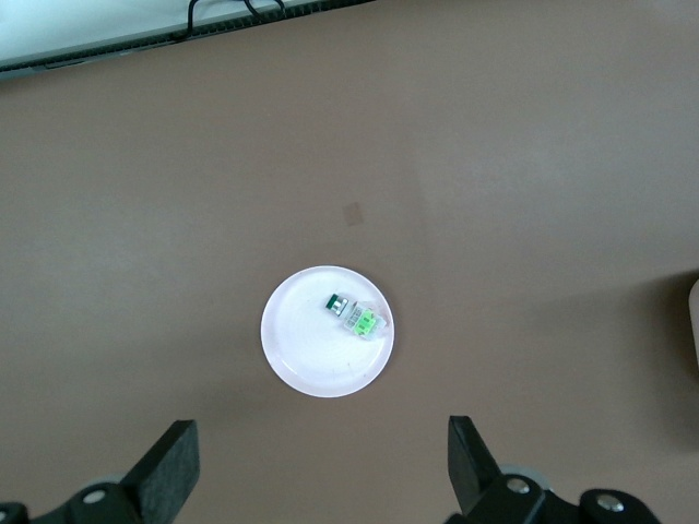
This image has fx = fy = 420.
Taking depth into account, what's the distance between the plate at (311, 361) and pixel (131, 402)?
Answer:
275 mm
what depth is pixel (364, 455) at
Answer:
612 mm
Find the real distance, not the image one, between pixel (139, 433) and pixel (481, 44).
Answer:
744 mm
Pixel (131, 402): less than 420 mm from camera? Return a boolean.
Answer:
False
Distance of pixel (139, 433) from the lens?
Answer:
621 mm
